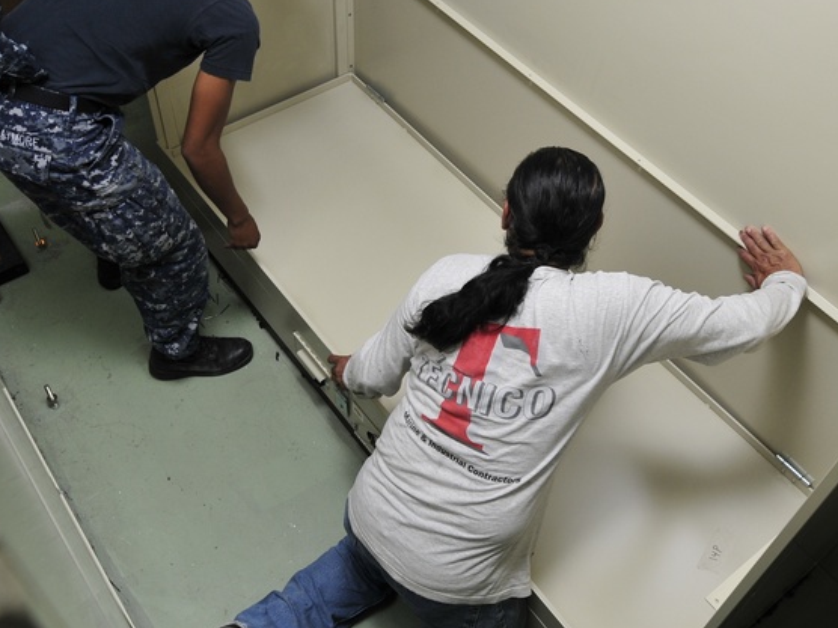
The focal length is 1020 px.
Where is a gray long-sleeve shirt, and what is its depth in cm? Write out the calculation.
Position in the image: (516, 413)
Edges: (357, 535), (792, 273)
Apparent span = √((792 - 357)² + (535 - 273)²) = 508 px
Physical span ≈ 91.5 cm
Depth = focal length · physical span / apparent span = 1020 · 91.5 / 508 = 183.7 cm
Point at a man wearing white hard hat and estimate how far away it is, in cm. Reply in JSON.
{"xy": [124, 54], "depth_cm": 218.3}
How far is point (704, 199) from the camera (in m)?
2.239
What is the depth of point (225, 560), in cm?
235.3
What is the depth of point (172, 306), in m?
2.542
